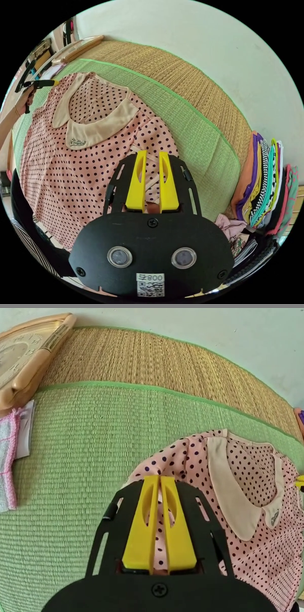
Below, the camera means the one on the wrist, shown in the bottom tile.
I need to know if the green mat @ <82, 453> is closer than 0.31 metres to the camera. (yes/no)
yes
How far would I have to move to get from the green mat @ <82, 453> to point <79, 487> in a straight line, in m? Roughly is fine.
approximately 0.06 metres
Length of the straight line joining point <148, 444> and point <197, 544>, in m? Roughly is fine.
approximately 0.22 metres
What is the depth value of point <79, 487>, in m? Roughly is fine.
approximately 0.21 metres
Estimate the camera's range to point <268, 584>. [m] Roughly is fine.
approximately 0.21 metres
Of point <148, 444> and point <197, 544>, is the latter farther from the camera? (yes/no)
no
Using depth, how far is point <268, 584> from point <269, 412>, in m? Roughly is fine.
approximately 0.65 metres
